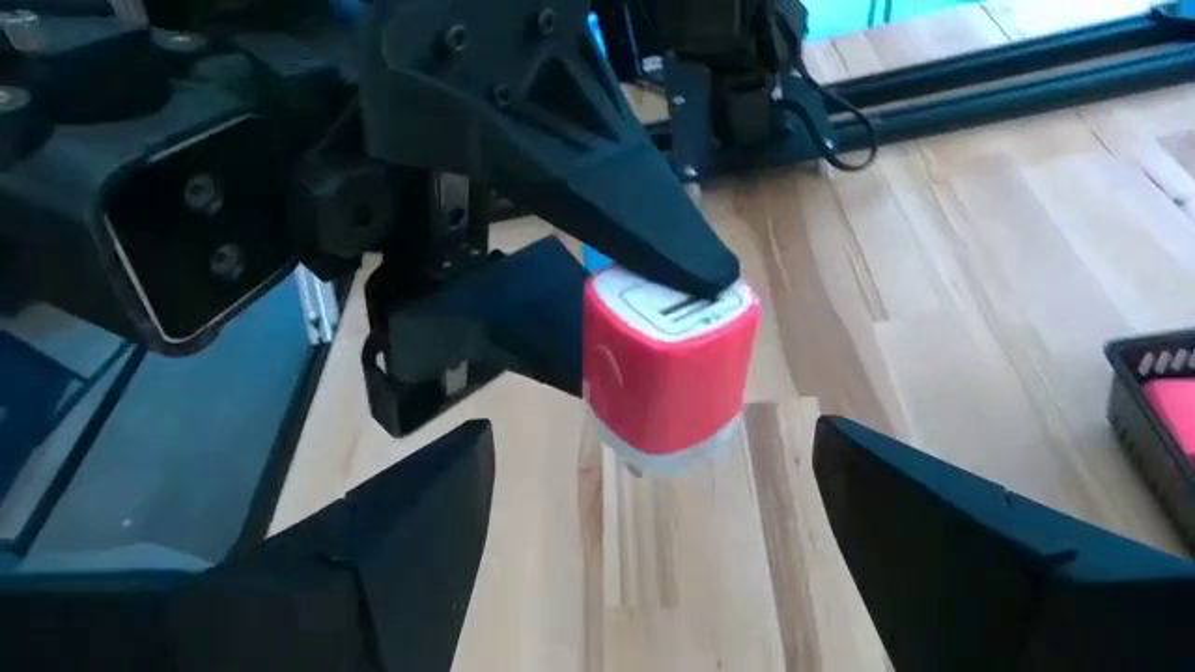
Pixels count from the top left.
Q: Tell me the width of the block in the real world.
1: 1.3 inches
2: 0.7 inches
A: 1
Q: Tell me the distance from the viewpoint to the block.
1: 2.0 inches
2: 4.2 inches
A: 2
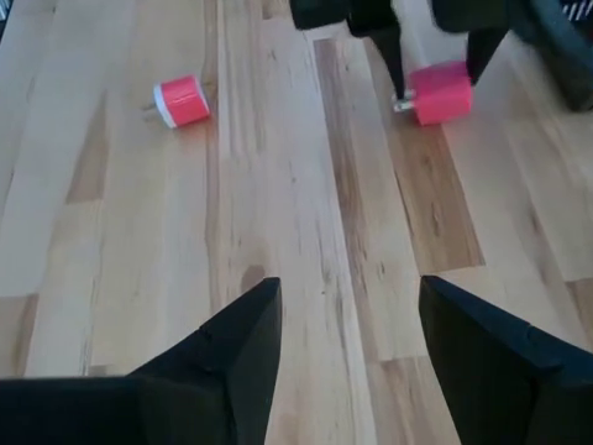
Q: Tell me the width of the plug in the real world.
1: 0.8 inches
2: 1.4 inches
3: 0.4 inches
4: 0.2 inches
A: 2
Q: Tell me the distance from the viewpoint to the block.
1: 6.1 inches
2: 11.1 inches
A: 2
